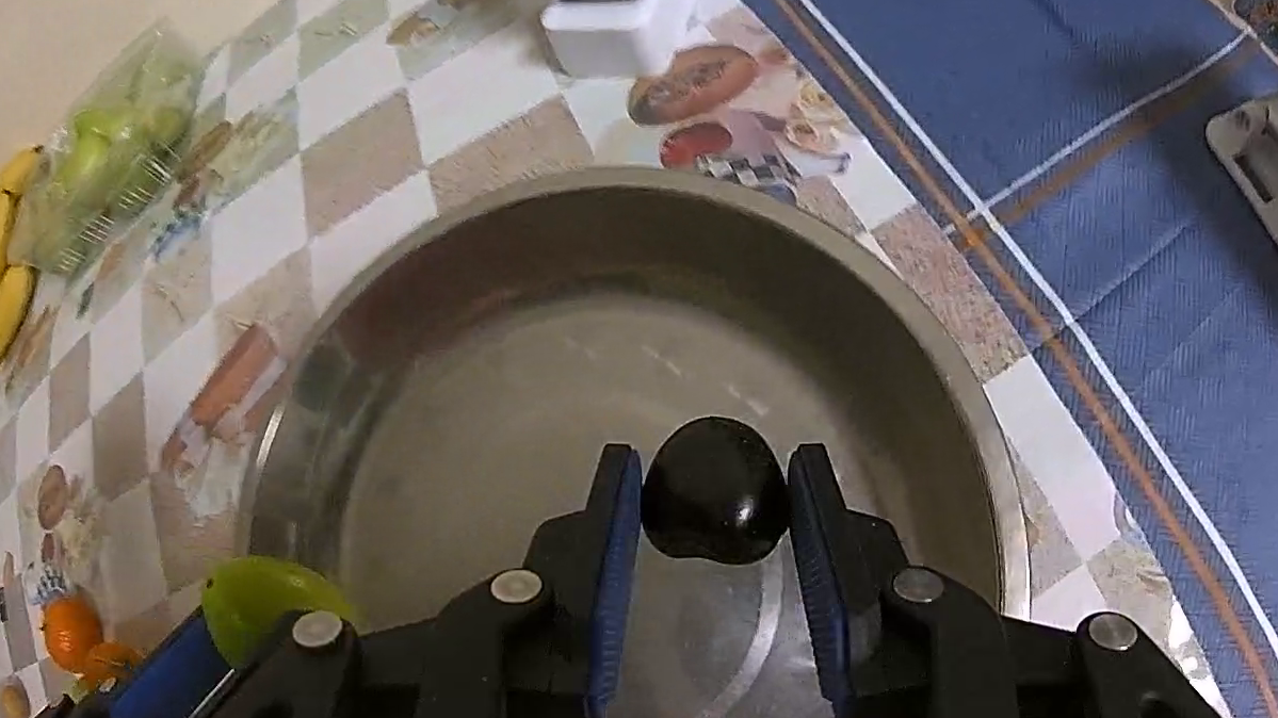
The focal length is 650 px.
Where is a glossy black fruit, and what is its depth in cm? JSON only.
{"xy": [713, 505], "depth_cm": 11.1}
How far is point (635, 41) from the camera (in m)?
0.235
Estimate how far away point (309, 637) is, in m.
0.061
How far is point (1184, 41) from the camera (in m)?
0.215
